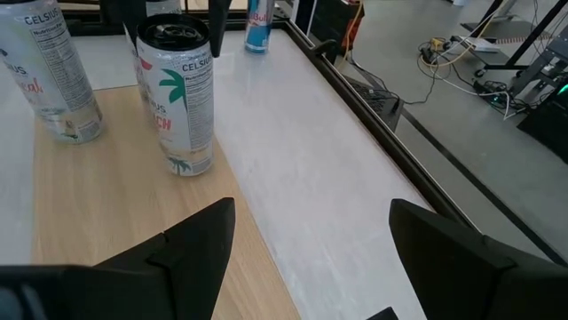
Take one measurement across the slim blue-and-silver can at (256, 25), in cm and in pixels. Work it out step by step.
True size ≈ 4.9 cm
Opposite edges: (246, 25), (270, 27)
Size in pixels = √((270 − 246)² + (27 − 25)²) = 24 px
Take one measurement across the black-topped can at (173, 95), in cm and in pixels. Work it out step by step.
True size ≈ 5.3 cm
Opposite edges: (150, 98), (212, 90)
Size in pixels = √((212 − 150)² + (98 − 90)²) = 63 px
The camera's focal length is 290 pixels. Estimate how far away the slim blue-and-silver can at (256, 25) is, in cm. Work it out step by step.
Depth = focal length × true size / size in pixels = 290 × 4.9 / 24 = 59.2 cm
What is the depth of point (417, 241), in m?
0.09
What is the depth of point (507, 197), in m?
1.76
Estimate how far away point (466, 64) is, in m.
2.95
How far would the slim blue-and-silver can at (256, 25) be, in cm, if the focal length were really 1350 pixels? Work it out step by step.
Depth = focal length × true size / size in pixels = 1350 × 4.9 / 24 = 275.6 cm
